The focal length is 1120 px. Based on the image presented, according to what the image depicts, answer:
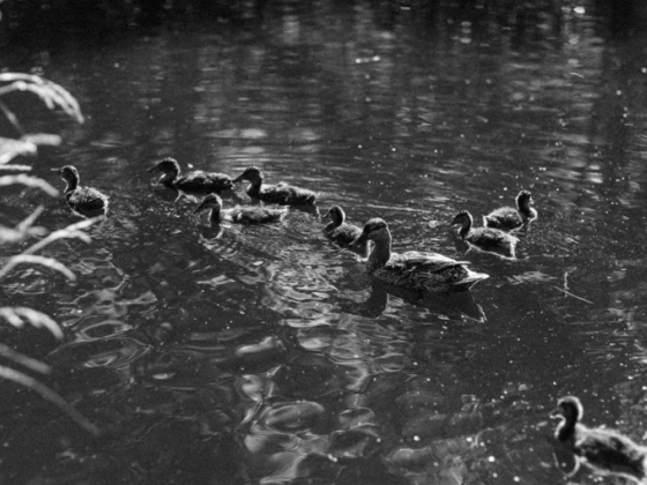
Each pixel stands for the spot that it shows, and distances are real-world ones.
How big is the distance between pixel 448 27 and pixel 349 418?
1329cm

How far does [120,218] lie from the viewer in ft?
30.4

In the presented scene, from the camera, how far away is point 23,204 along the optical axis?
9308mm

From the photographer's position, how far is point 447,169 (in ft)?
35.1

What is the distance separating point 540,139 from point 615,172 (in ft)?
4.27

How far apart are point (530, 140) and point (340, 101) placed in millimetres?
2570

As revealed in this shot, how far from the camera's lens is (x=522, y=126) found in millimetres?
12287

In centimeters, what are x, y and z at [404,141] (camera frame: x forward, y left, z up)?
(1152, -83, 104)

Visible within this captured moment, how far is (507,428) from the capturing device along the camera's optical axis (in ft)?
20.3

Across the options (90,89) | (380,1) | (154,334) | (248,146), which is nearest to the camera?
(154,334)

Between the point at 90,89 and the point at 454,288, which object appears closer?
the point at 454,288

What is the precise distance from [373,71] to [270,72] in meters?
1.41

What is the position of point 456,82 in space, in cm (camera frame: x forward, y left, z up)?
(1446, -171, 205)

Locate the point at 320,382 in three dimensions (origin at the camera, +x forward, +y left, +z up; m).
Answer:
(6.59, 0.02, -0.83)

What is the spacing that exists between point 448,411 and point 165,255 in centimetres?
301

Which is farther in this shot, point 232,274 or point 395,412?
point 232,274

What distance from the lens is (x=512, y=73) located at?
1515cm

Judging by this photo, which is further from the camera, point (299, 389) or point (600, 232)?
point (600, 232)

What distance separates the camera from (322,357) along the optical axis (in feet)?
22.7

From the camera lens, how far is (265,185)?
9924mm

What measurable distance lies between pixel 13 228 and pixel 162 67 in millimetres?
6632

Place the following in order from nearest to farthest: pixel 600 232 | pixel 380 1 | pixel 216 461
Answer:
1. pixel 216 461
2. pixel 600 232
3. pixel 380 1

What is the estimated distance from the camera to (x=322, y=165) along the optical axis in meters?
10.8
